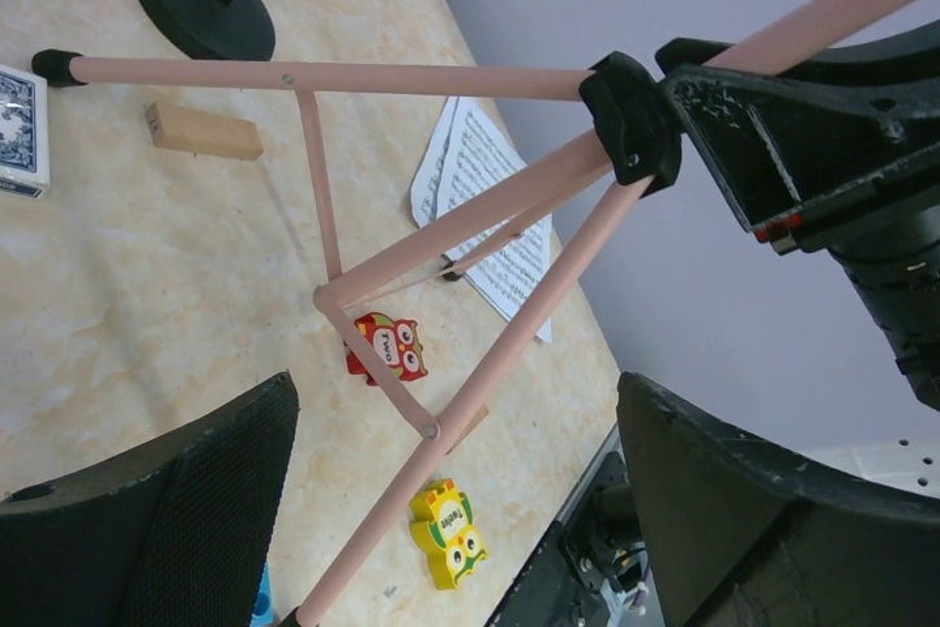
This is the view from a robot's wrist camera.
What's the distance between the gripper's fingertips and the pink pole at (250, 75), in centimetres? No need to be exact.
22 cm.
